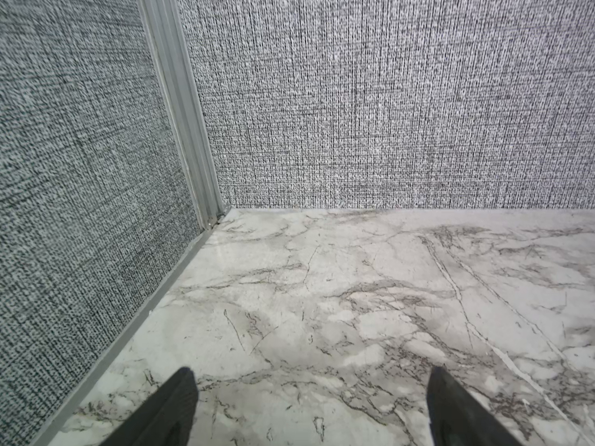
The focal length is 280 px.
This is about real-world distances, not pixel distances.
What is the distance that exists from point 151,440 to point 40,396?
0.317m

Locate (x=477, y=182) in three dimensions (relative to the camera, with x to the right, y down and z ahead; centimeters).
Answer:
(31.7, -6.7, 47.4)

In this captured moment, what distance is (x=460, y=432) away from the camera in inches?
2.54

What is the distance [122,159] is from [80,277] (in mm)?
150

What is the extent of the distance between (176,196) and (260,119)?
0.640 feet

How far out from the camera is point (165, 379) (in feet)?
0.836

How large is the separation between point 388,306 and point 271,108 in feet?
1.170

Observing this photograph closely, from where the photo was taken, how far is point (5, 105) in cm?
25.7

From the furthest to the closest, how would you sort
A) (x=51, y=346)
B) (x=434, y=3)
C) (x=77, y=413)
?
(x=434, y=3) → (x=51, y=346) → (x=77, y=413)

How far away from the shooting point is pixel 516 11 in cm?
36.8

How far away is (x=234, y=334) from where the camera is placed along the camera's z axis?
0.289 meters

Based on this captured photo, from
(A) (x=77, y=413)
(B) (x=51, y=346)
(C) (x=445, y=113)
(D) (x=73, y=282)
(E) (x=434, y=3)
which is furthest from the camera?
(C) (x=445, y=113)

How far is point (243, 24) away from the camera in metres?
0.427

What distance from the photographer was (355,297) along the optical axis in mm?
314

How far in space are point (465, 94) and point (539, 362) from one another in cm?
36.1

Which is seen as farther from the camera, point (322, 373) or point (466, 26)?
point (466, 26)

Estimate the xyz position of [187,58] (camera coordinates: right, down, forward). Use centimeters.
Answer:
(-17.7, -25.0, 45.7)

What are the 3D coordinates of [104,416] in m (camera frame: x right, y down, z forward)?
(-0.159, 0.149, 0.232)

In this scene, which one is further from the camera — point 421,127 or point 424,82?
point 421,127

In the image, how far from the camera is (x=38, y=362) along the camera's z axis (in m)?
0.278

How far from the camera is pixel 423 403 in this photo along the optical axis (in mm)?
214

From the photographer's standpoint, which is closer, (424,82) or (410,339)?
(410,339)

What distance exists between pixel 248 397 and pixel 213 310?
0.359 ft
